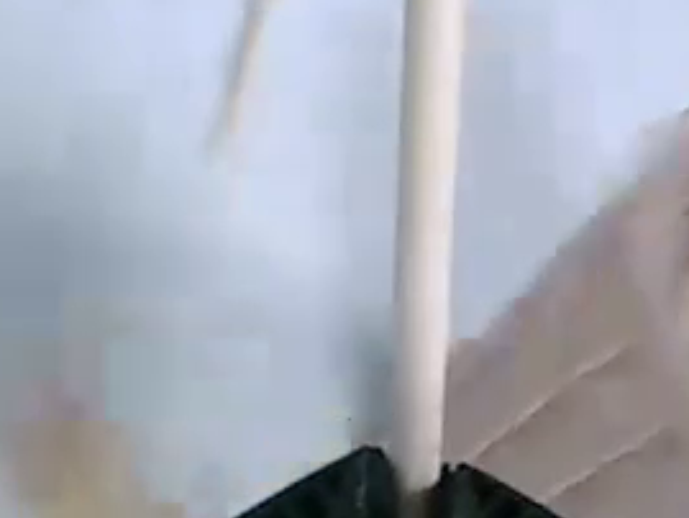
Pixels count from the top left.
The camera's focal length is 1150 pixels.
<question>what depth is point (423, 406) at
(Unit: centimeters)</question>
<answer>14.1 centimeters</answer>
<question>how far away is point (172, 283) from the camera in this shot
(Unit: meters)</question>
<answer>0.308 meters</answer>
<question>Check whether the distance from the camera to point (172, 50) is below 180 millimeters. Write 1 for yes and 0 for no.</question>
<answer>0</answer>
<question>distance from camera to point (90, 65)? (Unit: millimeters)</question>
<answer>322 millimeters</answer>
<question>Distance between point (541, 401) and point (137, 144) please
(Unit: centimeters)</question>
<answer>14.2 centimeters</answer>
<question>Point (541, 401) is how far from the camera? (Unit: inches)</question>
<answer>9.1 inches</answer>
